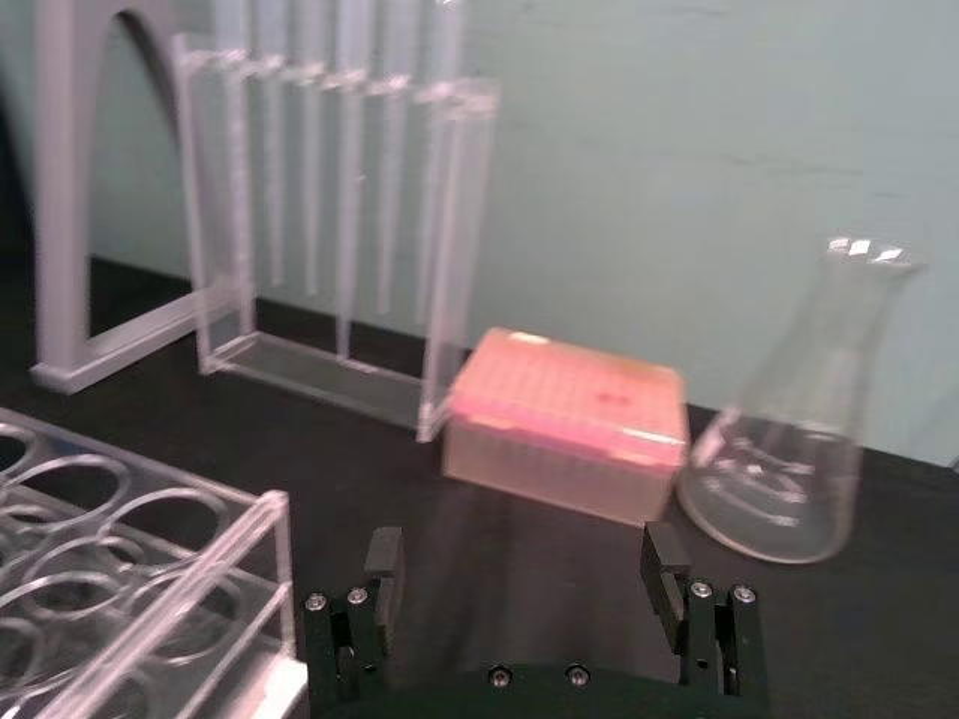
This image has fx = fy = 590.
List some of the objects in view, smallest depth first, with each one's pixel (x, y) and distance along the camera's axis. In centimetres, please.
- glass erlenmeyer flask: [775, 475], 27.4 cm
- gray plastic frame: [72, 35], 28.3 cm
- pink pipette tip box: [541, 418], 28.8 cm
- clear pipette stand: [336, 156], 72.2 cm

